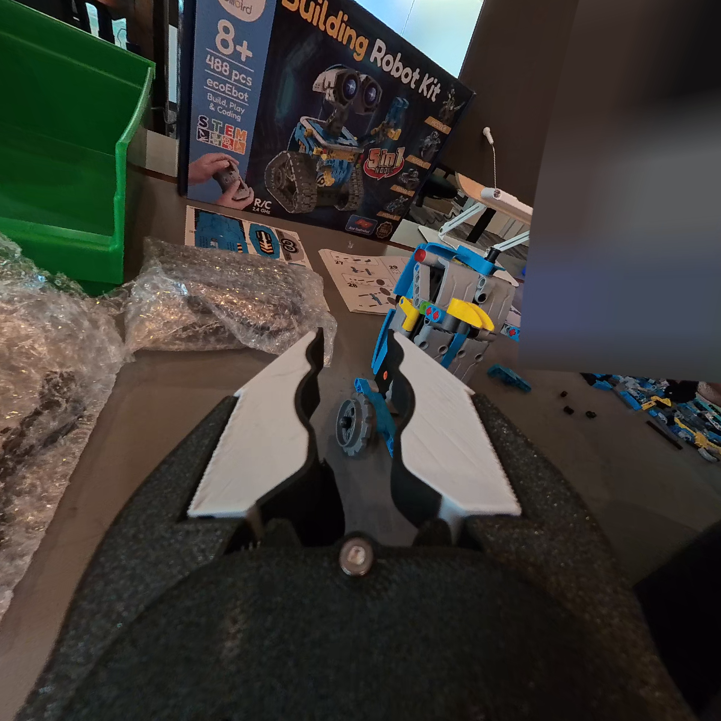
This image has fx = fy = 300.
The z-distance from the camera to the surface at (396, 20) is 286 cm.
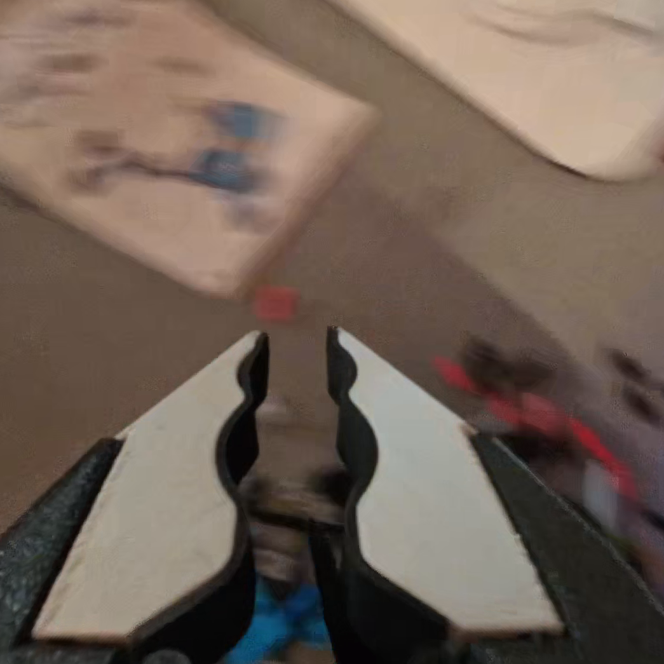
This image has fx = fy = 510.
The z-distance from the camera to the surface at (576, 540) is 7 cm.
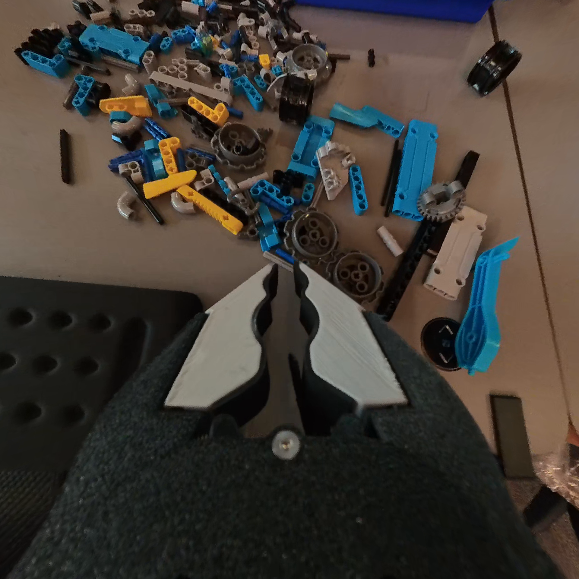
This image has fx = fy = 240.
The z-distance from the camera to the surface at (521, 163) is 21 cm.
